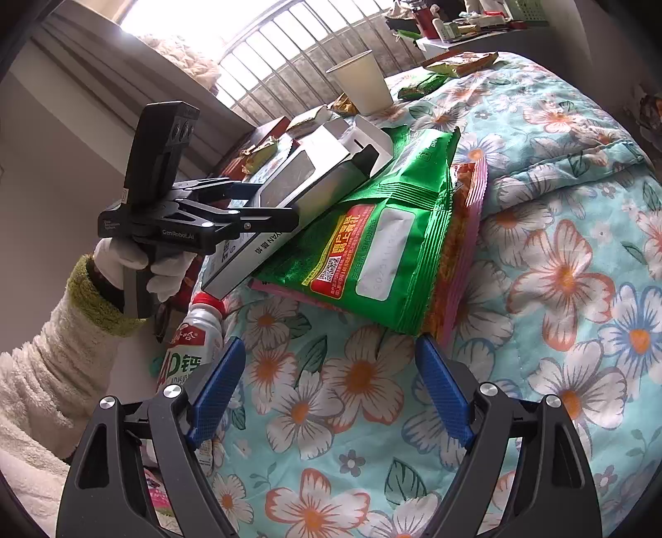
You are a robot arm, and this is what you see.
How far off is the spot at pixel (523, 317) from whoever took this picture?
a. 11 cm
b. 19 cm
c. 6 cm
a
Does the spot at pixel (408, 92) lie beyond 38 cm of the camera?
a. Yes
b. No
b
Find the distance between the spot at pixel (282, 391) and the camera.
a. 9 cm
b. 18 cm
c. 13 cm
b
